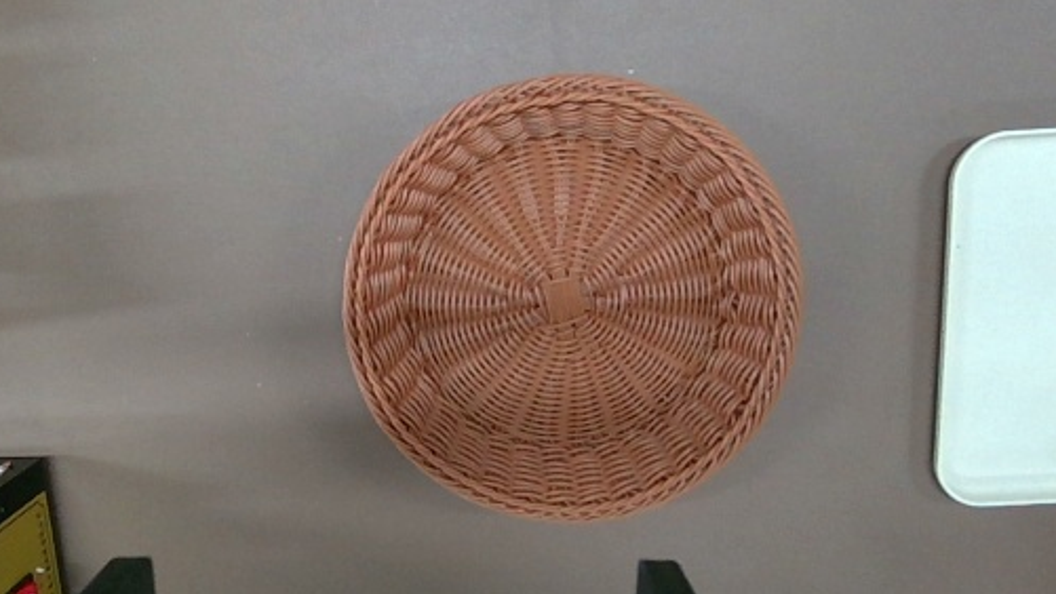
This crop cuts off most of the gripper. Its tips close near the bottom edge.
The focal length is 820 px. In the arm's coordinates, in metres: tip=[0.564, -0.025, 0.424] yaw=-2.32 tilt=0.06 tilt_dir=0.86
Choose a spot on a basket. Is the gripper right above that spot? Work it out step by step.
Basket: pixel (568, 302)
Where the gripper would land: (477, 286)
Offset right in the image ≈ 0.063 m
Offset up in the image ≈ -0.011 m
Image right, in the arm's axes = (cos(yaw), sin(yaw)) = (cos(-2.32), sin(-2.32)) = (-0.681, -0.732)
Image up, in the arm's axes = (-sin(yaw), cos(yaw)) = (0.732, -0.681)
Move = offset right * image right + offset up * image up = 0.063 * (-0.681, -0.732) + (-0.011) * (0.732, -0.681) = (-0.051, -0.039) m
Target = tip + move = (0.564, -0.025) + (-0.051, -0.039) = (0.513, -0.064) m
Distance to move = sqrt((-0.051)^2 + (-0.039)^2) = 0.064 m
Lined up (within 0.02 m)? 0.064 >= 0.02, so no
